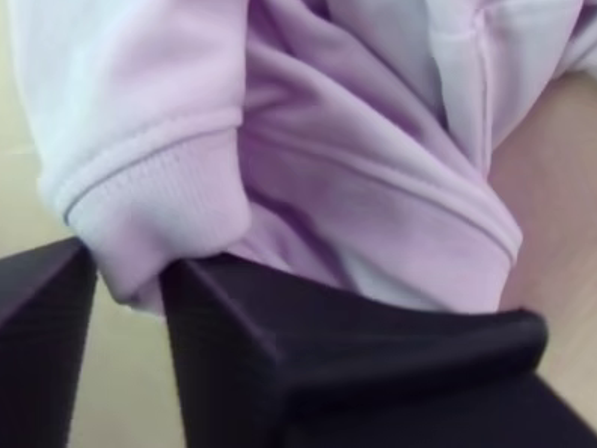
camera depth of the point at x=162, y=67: 8.5 centimeters.
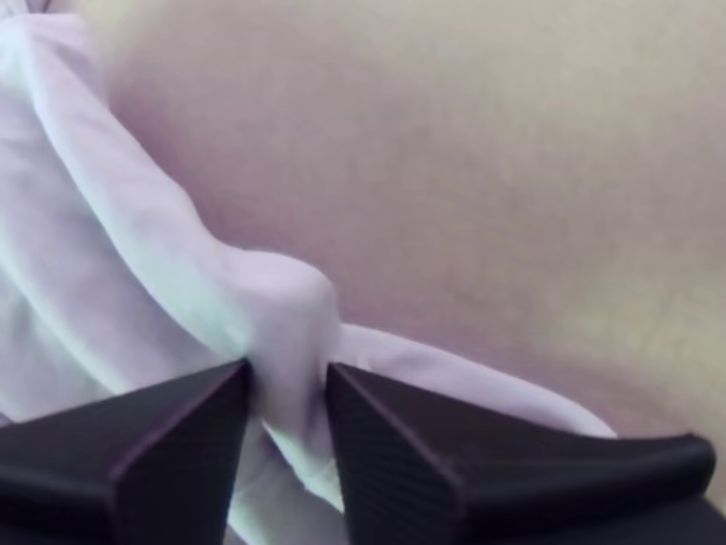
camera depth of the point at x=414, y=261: 15.9 centimeters.
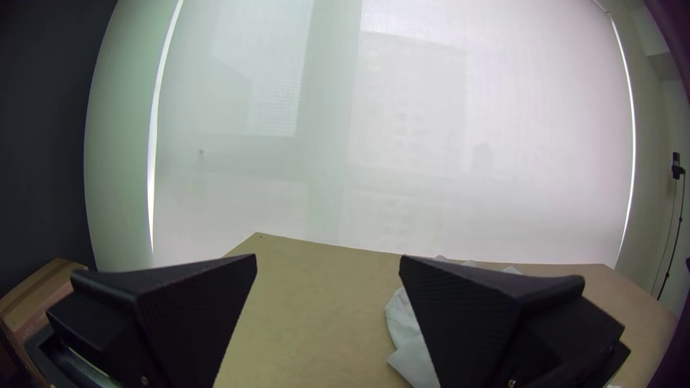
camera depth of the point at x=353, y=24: 49.6 centimeters.
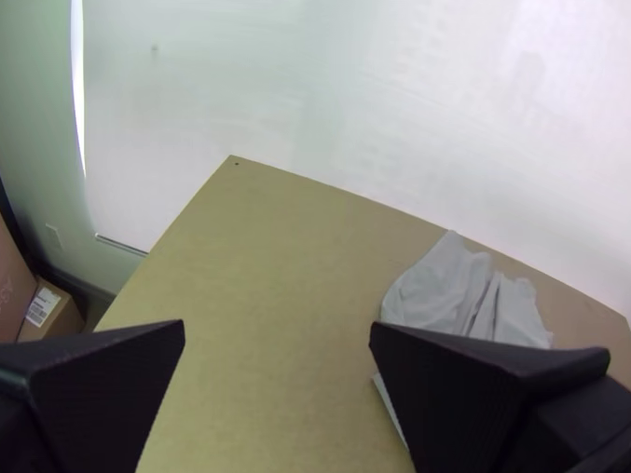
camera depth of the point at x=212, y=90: 51.6 centimeters.
